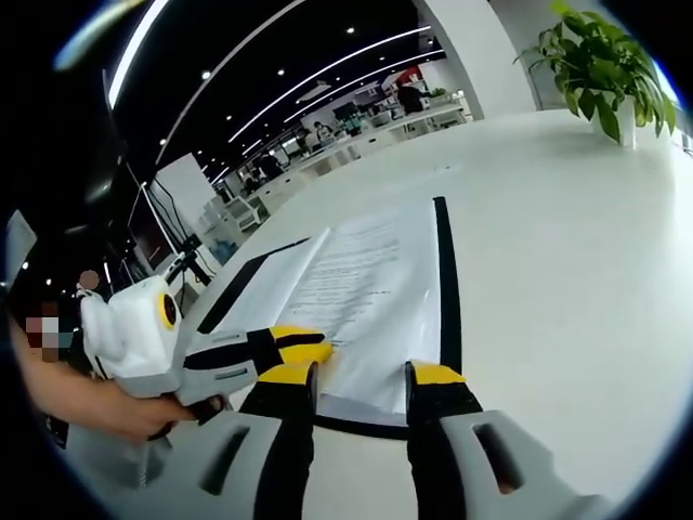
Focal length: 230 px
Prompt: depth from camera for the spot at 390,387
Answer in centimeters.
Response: About 13.4 centimeters

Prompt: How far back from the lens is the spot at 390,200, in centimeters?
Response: About 41.1 centimeters

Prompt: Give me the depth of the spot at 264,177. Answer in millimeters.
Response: About 4363 millimeters

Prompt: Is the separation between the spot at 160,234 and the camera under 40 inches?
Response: Yes

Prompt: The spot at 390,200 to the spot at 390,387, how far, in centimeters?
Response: About 34.4 centimeters

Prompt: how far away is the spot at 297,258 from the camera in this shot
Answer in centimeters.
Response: About 38.3 centimeters

